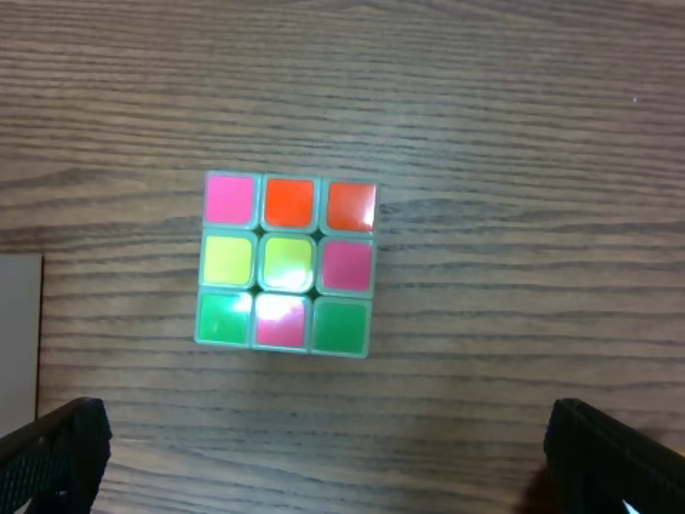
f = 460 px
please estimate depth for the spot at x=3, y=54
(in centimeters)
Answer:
~20.0 centimeters
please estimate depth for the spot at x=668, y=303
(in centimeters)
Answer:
~19.9 centimeters
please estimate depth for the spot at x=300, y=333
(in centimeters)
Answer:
~14.3 centimeters
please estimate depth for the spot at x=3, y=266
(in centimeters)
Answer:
~17.5 centimeters
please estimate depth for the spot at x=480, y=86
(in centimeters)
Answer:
~19.9 centimeters
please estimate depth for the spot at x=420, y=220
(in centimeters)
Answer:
~19.9 centimeters
